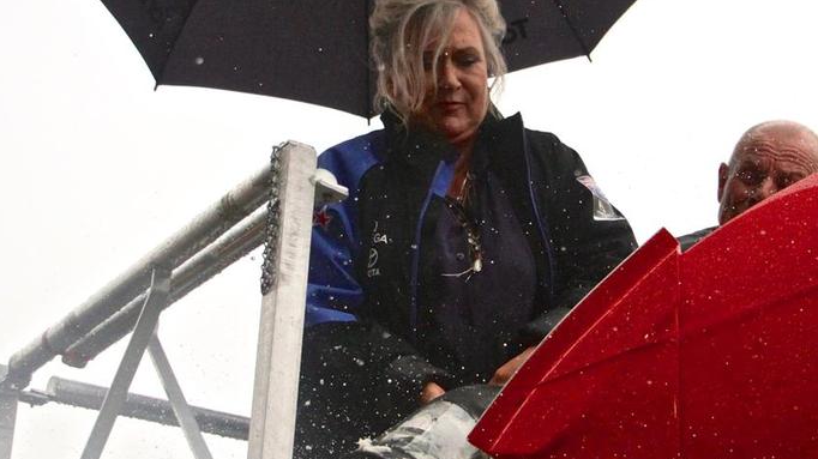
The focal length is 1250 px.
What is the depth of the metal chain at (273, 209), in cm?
144.7
